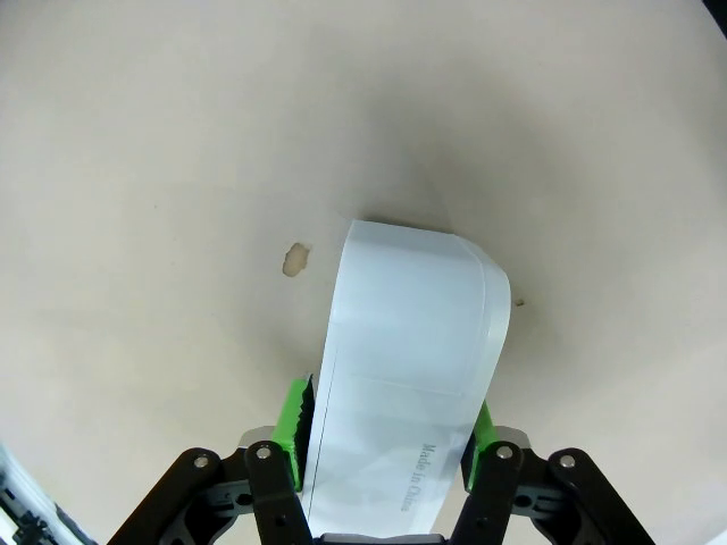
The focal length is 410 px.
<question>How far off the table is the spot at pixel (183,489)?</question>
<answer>0.104 meters.</answer>
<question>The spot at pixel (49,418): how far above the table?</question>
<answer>0.000 meters.</answer>
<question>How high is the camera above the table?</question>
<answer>0.165 meters.</answer>
